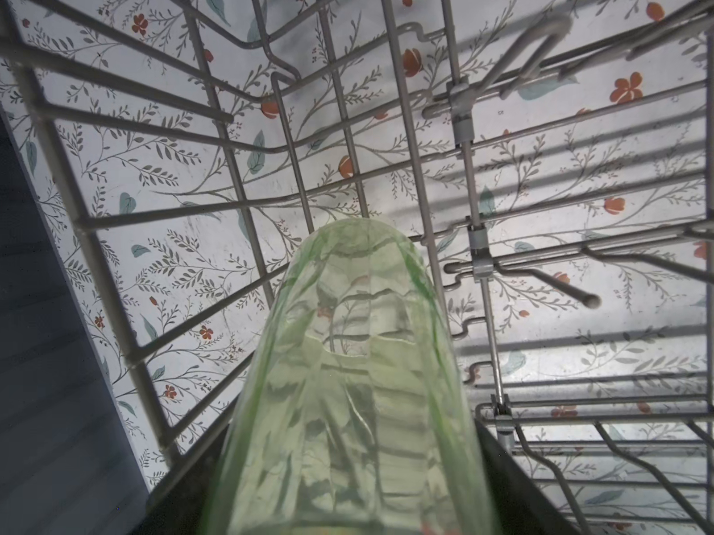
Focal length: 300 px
Let me know the depth of pixel [654, 376].
[A] 20.6 centimetres
[B] 9.5 centimetres
[C] 4.4 centimetres
=> A
What's the extra depth of pixel [2, 350] beyond pixel [477, 182]?
[A] 11.9 centimetres
[B] 17.9 centimetres
=> A
So how far away from us is pixel [535, 486] in this picture?
[A] 7.2 centimetres
[B] 14.6 centimetres
[C] 60.0 centimetres
[D] 29.6 centimetres
=> A
What is the direct line distance between pixel [654, 376] and pixel [535, 486]?
[A] 13.2 centimetres
[B] 20.8 centimetres
=> B
Looking at this photo, what's the depth of pixel [689, 495]?
[A] 43.6 centimetres
[B] 11.0 centimetres
[C] 5.5 centimetres
[D] 21.9 centimetres
=> D
How much distance separates the camera from pixel [670, 496]?
[A] 127.7 centimetres
[B] 71.3 centimetres
[C] 22.2 centimetres
[D] 39.8 centimetres
=> C
